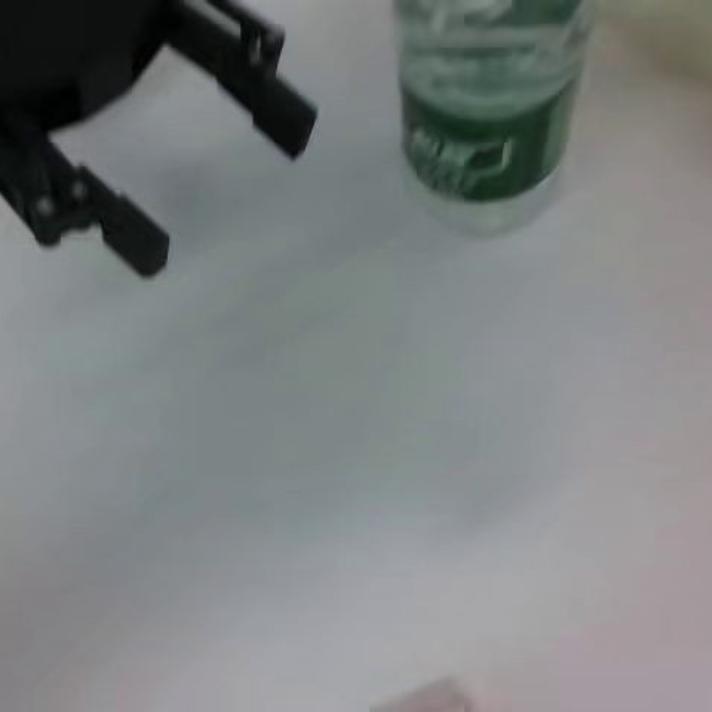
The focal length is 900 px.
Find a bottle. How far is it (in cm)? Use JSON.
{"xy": [490, 67], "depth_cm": 27.1}
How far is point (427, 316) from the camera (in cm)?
35.2
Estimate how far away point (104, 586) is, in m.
0.334
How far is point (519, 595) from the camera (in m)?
0.309
